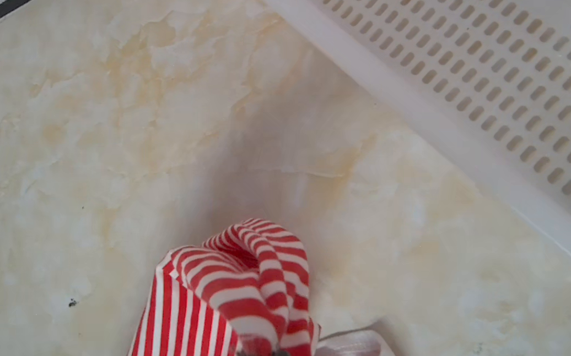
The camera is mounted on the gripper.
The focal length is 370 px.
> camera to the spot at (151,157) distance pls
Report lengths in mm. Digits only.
314
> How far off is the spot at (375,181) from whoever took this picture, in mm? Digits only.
268
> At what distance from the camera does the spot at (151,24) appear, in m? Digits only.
0.330
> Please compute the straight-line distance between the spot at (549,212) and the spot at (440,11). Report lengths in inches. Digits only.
6.7
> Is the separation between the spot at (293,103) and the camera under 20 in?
Yes.
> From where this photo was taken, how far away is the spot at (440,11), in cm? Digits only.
26.5
